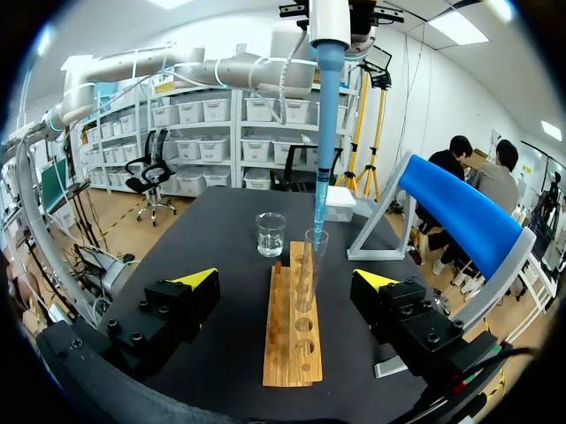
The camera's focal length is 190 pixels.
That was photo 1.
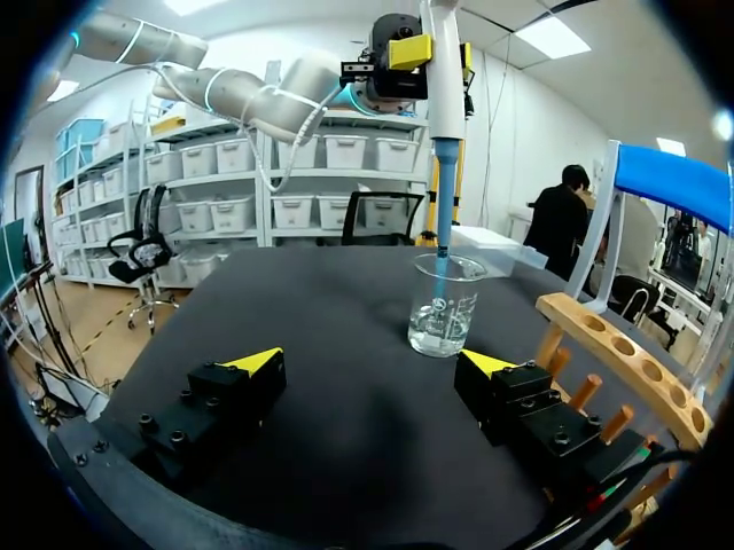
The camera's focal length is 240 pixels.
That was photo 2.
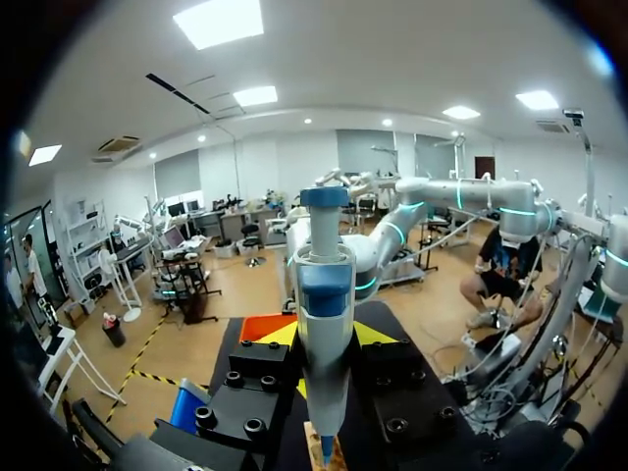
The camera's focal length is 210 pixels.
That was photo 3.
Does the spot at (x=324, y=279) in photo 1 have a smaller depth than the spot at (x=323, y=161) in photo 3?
yes
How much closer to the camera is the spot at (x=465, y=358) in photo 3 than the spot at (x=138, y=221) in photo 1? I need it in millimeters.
651 millimetres
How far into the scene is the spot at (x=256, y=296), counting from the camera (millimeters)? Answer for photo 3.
2366 millimetres
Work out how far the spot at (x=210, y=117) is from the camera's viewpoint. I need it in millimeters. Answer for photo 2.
1207 millimetres
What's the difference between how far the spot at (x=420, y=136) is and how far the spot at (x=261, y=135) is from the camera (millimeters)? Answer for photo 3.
683 millimetres
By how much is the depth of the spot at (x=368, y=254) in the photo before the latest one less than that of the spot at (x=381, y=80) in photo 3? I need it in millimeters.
1694 millimetres
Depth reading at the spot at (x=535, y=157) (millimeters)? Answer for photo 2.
2181 millimetres
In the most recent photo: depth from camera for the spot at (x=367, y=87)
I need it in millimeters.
2450 millimetres
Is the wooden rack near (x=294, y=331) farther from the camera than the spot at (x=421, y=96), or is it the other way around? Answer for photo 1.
the spot at (x=421, y=96)
